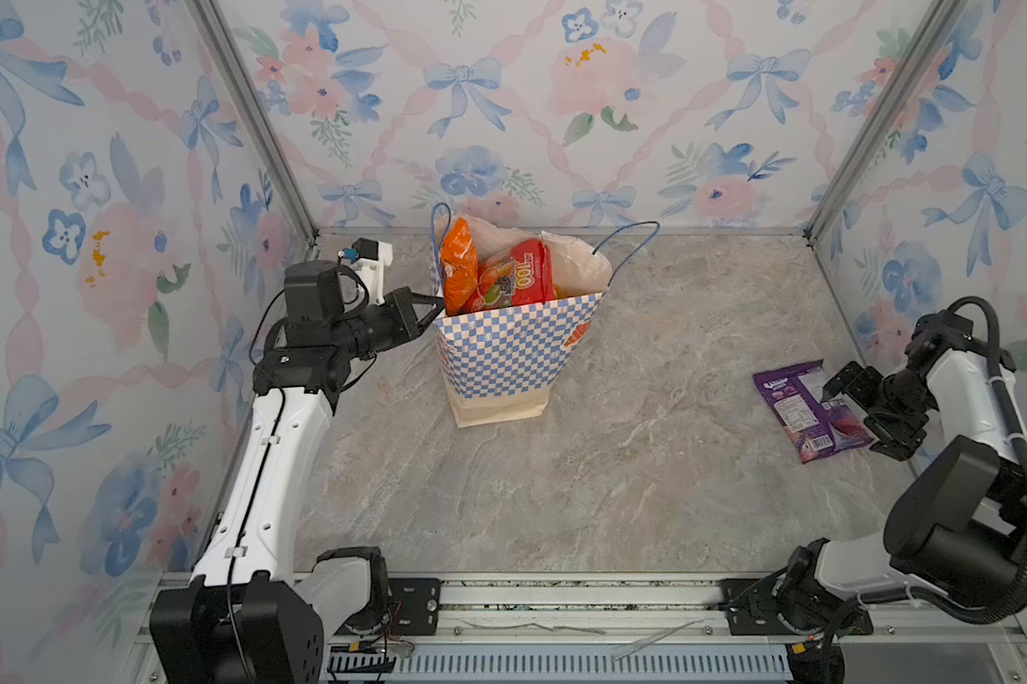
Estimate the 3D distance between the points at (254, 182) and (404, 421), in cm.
56.8
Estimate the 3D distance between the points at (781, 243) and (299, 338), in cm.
105.6
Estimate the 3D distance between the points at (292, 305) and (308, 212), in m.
0.721
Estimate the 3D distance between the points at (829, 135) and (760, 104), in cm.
17.3
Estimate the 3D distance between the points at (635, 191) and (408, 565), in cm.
85.7
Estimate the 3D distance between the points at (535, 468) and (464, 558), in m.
0.174
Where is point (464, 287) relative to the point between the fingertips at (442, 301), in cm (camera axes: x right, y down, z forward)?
2.5, -2.0, 5.0
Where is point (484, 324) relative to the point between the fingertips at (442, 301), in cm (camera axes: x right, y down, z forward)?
6.0, 3.3, 0.3
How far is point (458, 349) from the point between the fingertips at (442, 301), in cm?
7.3
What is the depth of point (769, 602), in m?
0.751
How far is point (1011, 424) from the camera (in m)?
0.477
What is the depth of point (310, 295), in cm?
57.1
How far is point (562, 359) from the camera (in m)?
0.873
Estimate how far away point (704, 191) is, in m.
1.198
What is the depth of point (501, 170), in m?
1.143
